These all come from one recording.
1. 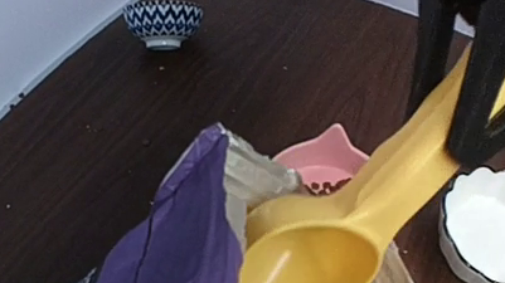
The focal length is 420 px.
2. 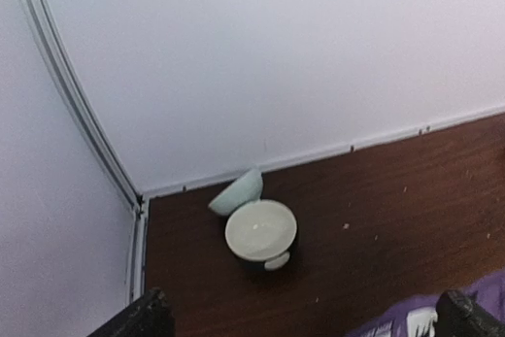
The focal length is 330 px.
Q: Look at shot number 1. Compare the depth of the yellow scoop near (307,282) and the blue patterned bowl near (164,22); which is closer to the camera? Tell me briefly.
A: Going with the yellow scoop.
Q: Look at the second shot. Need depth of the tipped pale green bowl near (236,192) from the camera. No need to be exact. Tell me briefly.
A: Looks like 0.51 metres.
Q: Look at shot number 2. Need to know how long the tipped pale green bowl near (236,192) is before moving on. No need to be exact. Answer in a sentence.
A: My estimate is 0.10 metres.
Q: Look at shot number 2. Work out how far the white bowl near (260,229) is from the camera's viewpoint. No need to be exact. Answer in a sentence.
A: It's about 0.48 metres away.
